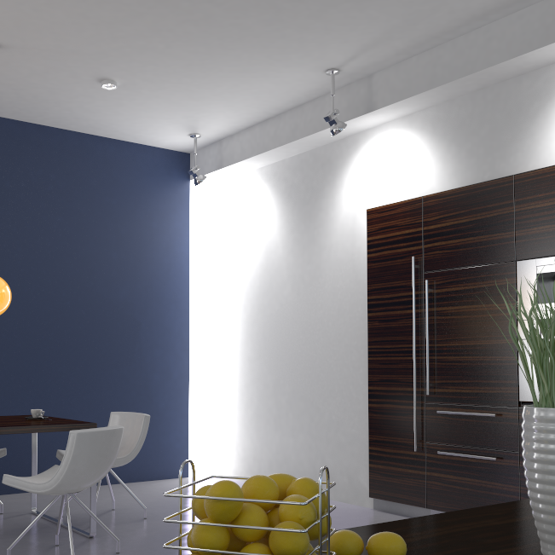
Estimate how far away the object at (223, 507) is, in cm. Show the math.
Opposite edges: (224, 479), (224, 523)
Actual size ≈ 5.9 cm
Size in pixels = 523 - 479 = 44 px
Focal length ≈ 760 px
Distance from the camera = focal length * actual size / size in pixels = 760 * 5.9 / 44 = 101.9 cm
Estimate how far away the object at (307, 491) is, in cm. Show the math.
Opposite edges: (291, 482), (327, 501)
Actual size ≈ 5.7 cm
Size in pixels = sqrt((327 - 291)^2 + (501 - 482)^2) = 41 px
Distance from the camera = focal length * actual size / size in pixels = 760 * 5.7 / 41 = 105.7 cm
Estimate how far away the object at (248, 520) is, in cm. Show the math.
Opposite edges: (249, 502), (249, 542)
Actual size ≈ 5.4 cm
Size in pixels = 542 - 502 = 40 px
Distance from the camera = focal length * actual size / size in pixels = 760 * 5.4 / 40 = 102.6 cm
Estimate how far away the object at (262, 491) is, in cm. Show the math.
Opposite edges: (246, 480), (276, 500)
Actual size ≈ 5.1 cm
Size in pixels = sqrt((276 - 246)^2 + (500 - 480)^2) = 36 px
Distance from the camera = focal length * actual size / size in pixels = 760 * 5.1 / 36 = 107.7 cm
